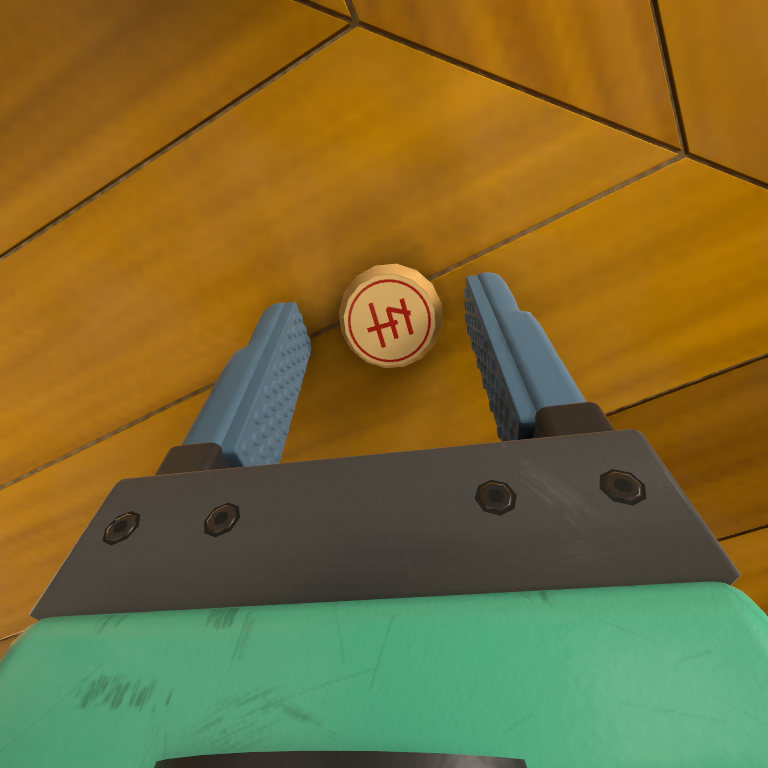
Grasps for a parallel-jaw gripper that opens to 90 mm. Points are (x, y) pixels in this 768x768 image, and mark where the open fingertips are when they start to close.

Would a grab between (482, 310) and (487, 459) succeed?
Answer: No

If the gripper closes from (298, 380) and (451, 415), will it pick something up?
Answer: No

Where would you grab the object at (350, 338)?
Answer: [[311, 285], [471, 338]]

